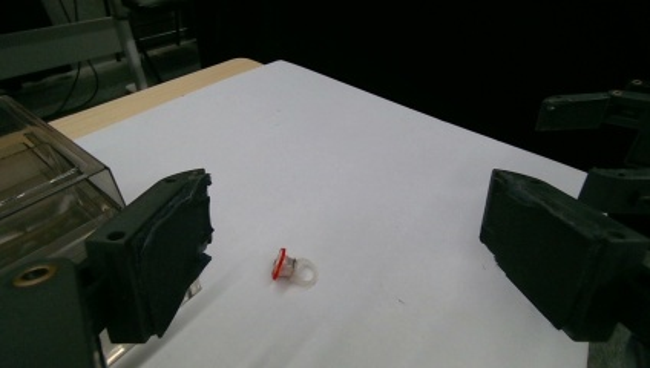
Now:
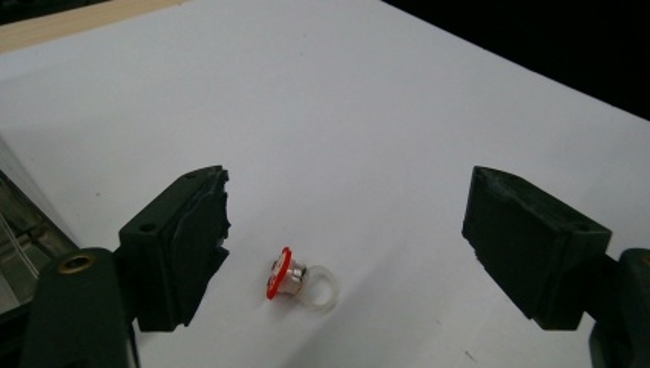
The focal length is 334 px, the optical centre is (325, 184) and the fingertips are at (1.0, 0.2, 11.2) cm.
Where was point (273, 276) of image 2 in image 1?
[275, 266]
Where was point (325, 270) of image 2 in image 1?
[309, 262]
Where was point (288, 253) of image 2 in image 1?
[284, 251]
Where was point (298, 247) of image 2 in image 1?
[292, 248]
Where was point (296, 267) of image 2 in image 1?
[289, 259]
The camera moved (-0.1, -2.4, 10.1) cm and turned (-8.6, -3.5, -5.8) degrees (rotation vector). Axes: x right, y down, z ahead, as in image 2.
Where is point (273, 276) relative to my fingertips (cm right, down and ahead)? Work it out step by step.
Match in image 1: (275, 266)
Lens distortion: small
Corrected for the turn = (275, 266) rotated by (8.6, 3.5, 5.8) degrees = (291, 210)
Parallax in y = 210 - 276 = -66 px
Pixels from centre = 210 - 184 = 26 px
Depth = (focal length · move down - pixels from centre · move ahead) / parallax = (334 · (-2.4) - 26 · 10.1) / (-66) = (-801.6 - 262.6) / (-66) = -1064.2 / (-66) = 16.1 cm
Right of the camera = (x - centre x) · depth / focal length = (273 - 325) · 16.1 / 334 = -2.5 cm
Down from the camera = (y - centre y) · depth / focal length = (276 - 184) · 16.1 / 334 = 4.4 cm
Offset = (right, down, depth) - fingertips = (-2.5, 4.4, 16.1) - (1.0, 0.2, 11.2) = (-3.5, 4.2, 4.9) cm
Would closing now pinch that exact spot? no
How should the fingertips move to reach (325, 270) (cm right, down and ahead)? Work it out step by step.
Match in image 1: (309, 262)
Lens distortion: small
Corrected for the turn = (309, 262) rotated by (8.6, 3.5, 5.8) degrees = (324, 210)
Parallax in y = 210 - 270 = -60 px
Pixels from centre = 210 - 184 = 26 px
Depth = (focal length · move down - pixels from centre · move ahead) / parallax = (334 · (-2.4) - 26 · 10.1) / (-60) = (-801.6 - 262.6) / (-60) = -1064.2 / (-60) = 17.7 cm
Right of the camera = (x - centre x) · depth / focal length = (325 - 325) · 17.7 / 334 = 0.0 cm
Down from the camera = (y - centre y) · depth / focal length = (270 - 184) · 17.7 / 334 = 4.6 cm
Offset = (right, down, depth) - fingertips = (0.0, 4.6, 17.7) - (1.0, 0.2, 11.2) = (-1.0, 4.4, 6.5) cm
Would closing now pinch that exact spot? no
